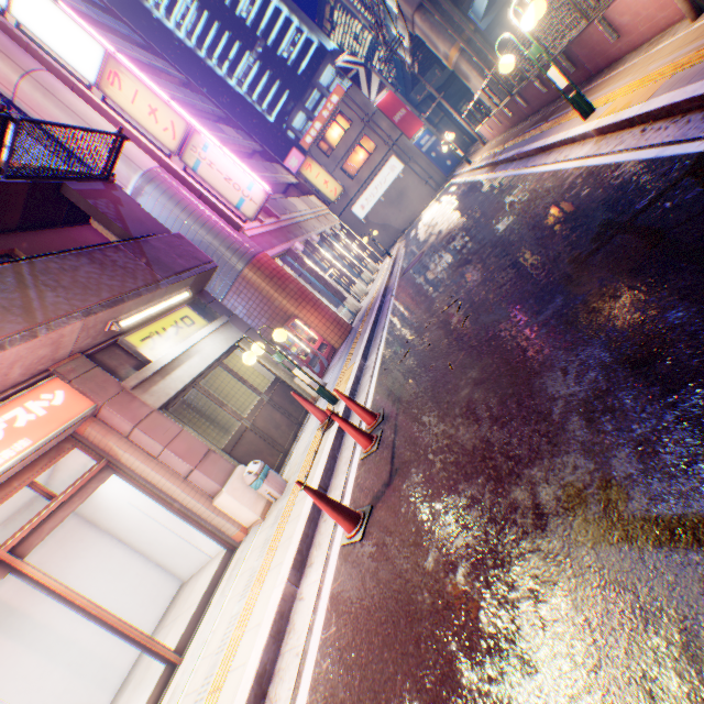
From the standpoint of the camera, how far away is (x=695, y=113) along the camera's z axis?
392 centimetres

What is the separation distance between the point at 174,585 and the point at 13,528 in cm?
318

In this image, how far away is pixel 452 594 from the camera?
89.7 inches

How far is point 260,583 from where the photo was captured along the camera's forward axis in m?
4.33

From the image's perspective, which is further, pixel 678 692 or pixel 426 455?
pixel 426 455

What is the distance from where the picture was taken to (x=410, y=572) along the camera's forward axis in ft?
8.89

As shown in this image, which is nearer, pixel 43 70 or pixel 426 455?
pixel 426 455

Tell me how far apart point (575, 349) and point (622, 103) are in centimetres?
537

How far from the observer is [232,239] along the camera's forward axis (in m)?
12.8

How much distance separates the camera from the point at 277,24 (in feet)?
172

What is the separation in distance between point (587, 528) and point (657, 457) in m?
0.52

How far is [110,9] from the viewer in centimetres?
2288

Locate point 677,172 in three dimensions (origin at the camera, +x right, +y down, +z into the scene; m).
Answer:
(3.21, -1.78, 3.48)

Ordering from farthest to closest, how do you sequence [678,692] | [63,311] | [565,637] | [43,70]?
[43,70], [63,311], [565,637], [678,692]

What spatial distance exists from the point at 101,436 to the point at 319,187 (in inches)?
931

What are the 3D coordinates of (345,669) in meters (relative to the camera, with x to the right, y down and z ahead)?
(-0.04, 2.32, 2.58)

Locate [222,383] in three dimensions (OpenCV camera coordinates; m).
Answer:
(-3.68, 0.89, 10.02)

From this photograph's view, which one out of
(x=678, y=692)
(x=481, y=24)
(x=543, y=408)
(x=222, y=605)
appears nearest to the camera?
(x=678, y=692)

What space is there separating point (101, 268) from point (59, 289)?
999 mm

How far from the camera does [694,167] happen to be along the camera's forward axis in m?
3.29

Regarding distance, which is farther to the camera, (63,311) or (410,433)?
(63,311)

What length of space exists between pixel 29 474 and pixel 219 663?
3729 mm

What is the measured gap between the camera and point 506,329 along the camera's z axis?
4.12 meters
